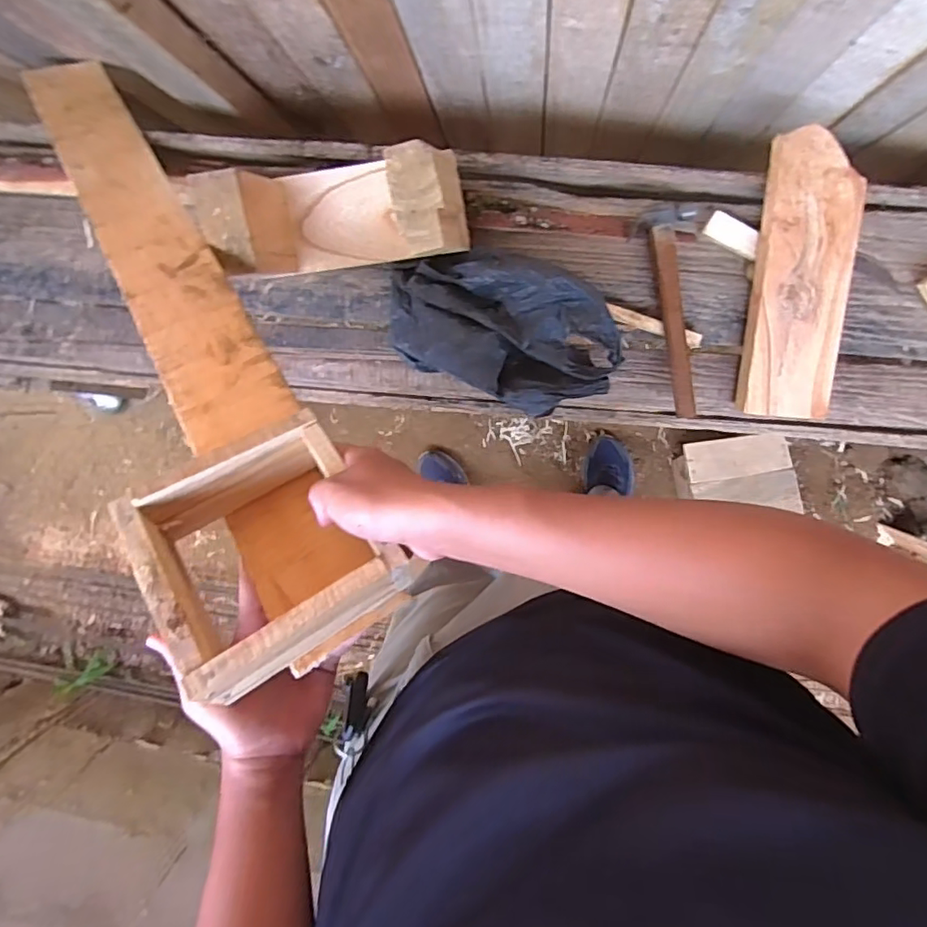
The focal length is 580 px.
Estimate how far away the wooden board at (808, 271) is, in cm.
73.8
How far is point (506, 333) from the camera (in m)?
0.631
